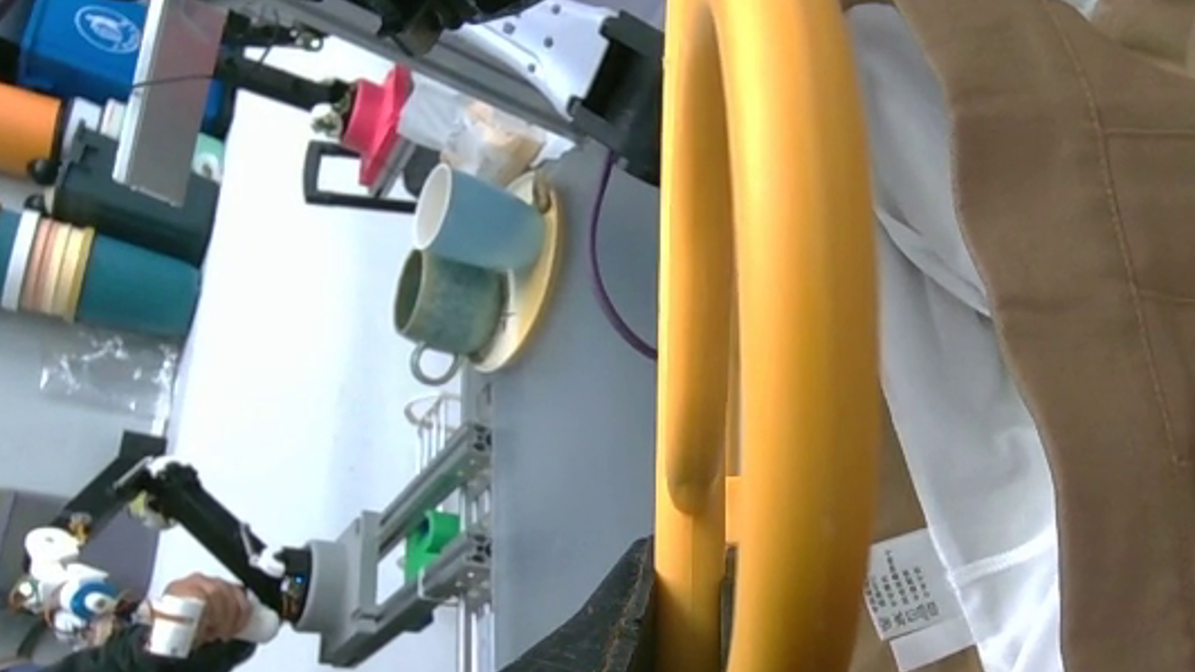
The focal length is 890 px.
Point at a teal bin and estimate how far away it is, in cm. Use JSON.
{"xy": [138, 288], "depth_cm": 216.4}
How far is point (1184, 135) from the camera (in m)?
0.211
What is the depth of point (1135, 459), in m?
0.185
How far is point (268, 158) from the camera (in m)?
2.383
